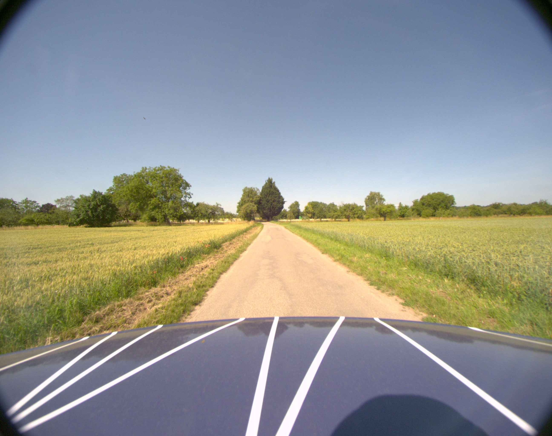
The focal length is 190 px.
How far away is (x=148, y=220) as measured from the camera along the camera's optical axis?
145 ft

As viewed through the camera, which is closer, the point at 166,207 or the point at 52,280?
the point at 52,280

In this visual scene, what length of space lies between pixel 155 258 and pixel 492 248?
1183cm

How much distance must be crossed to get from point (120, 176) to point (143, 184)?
54.7ft

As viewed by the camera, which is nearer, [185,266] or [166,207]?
[185,266]

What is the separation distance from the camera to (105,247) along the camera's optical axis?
11022 mm

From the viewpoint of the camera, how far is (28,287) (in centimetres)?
407

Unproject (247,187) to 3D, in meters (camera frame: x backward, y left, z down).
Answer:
(-78.30, 11.90, -13.33)

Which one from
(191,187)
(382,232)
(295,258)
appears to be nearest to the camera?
(295,258)

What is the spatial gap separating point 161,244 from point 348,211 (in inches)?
1778

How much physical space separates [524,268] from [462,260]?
1.11 metres

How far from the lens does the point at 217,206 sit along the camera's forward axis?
49487 mm

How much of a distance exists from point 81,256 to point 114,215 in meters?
40.6

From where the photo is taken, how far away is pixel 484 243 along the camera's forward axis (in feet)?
30.0

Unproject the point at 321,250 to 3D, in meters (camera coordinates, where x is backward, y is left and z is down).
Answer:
(-9.97, -2.27, 1.56)

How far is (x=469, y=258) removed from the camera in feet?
17.9

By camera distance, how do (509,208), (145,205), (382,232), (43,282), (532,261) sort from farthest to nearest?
(509,208)
(145,205)
(382,232)
(532,261)
(43,282)

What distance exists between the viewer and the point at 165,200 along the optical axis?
1800 inches

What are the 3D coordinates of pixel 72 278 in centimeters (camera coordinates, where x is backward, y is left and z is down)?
(-438, 463, 132)

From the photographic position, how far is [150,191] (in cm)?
4428

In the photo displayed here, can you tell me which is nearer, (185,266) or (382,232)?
(185,266)

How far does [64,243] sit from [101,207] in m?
31.8

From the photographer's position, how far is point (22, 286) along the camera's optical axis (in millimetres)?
4068
